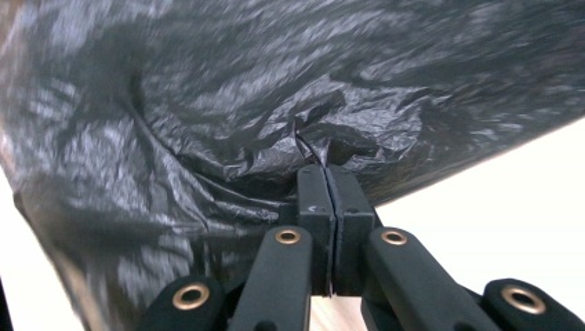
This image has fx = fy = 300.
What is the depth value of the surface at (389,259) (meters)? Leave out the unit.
0.064

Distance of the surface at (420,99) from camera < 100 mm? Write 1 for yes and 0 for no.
0

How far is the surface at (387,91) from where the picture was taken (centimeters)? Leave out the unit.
17.2

